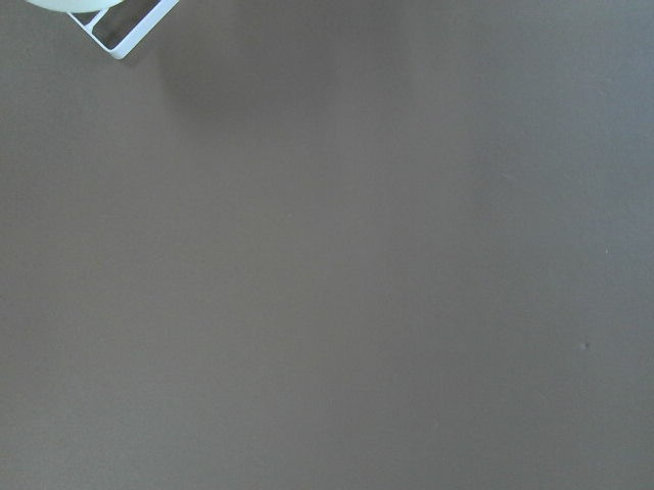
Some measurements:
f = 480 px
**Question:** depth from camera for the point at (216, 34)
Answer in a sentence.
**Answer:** The distance from the camera to the point at (216, 34) is 33.2 centimeters.

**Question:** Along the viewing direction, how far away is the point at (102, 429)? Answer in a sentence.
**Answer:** The distance from the camera to the point at (102, 429) is 33.3 centimeters.

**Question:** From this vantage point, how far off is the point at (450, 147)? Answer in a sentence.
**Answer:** From the viewpoint of this photo, the point at (450, 147) is 33.9 centimeters away.

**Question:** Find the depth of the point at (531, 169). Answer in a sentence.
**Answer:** The camera depth at the point at (531, 169) is 34.4 centimeters.

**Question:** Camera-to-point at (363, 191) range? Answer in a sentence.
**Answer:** The point at (363, 191) sits 33.4 centimeters from the camera.

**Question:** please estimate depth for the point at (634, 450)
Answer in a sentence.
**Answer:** The camera sees the point at (634, 450) at a depth of 34.5 centimeters.

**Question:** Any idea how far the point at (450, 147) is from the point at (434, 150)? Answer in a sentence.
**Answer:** The point at (450, 147) and the point at (434, 150) are 1.1 centimeters apart.

